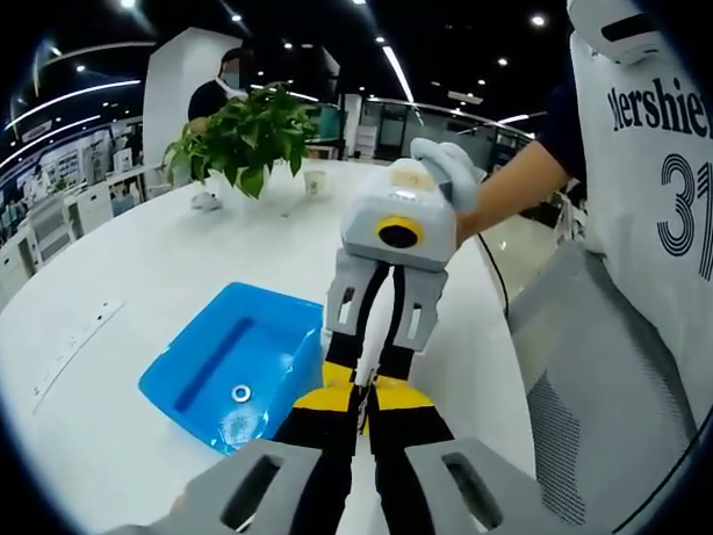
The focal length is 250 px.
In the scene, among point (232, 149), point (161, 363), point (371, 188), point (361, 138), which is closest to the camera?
point (371, 188)

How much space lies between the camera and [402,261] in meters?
0.171

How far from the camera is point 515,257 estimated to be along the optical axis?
2.482m

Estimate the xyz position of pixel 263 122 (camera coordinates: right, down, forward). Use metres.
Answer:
(-0.199, -0.308, 0.427)

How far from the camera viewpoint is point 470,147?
4996 millimetres

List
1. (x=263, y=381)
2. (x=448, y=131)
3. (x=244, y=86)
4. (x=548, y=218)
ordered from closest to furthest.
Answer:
(x=263, y=381)
(x=244, y=86)
(x=548, y=218)
(x=448, y=131)

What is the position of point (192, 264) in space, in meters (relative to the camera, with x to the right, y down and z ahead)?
(-0.296, -0.008, 0.370)

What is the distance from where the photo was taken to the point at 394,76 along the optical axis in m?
3.985

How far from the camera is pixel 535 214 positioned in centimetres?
393.7

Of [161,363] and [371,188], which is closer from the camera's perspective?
[371,188]

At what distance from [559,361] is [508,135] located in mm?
6420

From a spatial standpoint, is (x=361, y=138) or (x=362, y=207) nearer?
(x=362, y=207)

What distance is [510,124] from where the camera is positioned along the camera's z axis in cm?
440.6

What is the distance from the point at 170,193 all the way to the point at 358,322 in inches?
42.52

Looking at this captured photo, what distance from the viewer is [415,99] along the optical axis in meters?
4.898

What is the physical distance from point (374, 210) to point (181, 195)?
38.19 inches

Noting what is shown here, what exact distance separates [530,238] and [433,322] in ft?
13.396

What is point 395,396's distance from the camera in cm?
9.3

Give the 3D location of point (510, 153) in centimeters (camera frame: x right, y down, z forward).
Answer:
(371.2, -279.3, 462.8)

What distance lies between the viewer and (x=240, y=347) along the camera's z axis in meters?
0.240

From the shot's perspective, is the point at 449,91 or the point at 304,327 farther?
the point at 449,91

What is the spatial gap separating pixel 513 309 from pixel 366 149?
6274mm

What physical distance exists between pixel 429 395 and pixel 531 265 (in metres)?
2.904
